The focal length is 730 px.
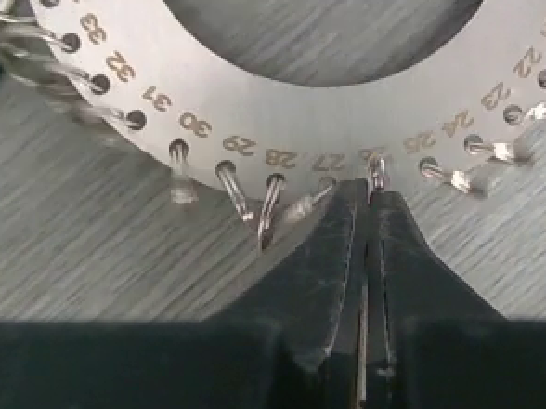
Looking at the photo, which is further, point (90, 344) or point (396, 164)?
point (396, 164)

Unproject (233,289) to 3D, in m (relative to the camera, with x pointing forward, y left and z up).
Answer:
(0.192, 0.009, -0.021)

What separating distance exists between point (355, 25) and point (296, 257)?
0.300ft

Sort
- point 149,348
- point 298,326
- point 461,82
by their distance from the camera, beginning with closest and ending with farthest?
point 149,348
point 298,326
point 461,82

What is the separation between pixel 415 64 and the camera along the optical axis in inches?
7.04

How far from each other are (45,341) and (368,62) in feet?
0.504

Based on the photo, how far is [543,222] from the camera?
0.603 feet

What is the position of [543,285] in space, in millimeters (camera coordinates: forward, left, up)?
(186, -71, -21)

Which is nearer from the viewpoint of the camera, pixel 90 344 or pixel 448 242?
pixel 90 344

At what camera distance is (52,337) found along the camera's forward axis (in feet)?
0.121

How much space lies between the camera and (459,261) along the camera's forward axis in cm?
18.7

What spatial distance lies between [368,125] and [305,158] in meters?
0.018

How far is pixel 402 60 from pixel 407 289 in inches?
4.00

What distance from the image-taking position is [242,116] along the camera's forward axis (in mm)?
179

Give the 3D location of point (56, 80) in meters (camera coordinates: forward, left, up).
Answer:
(0.187, 0.053, 0.031)

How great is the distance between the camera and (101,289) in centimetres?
19.4

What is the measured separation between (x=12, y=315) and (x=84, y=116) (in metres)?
0.053

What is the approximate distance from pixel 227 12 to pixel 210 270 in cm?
6.5

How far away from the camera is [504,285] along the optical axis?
0.613 feet

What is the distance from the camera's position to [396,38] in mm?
179

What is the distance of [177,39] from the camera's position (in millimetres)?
178

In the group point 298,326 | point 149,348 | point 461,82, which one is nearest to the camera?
point 149,348

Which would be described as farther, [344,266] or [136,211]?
[136,211]
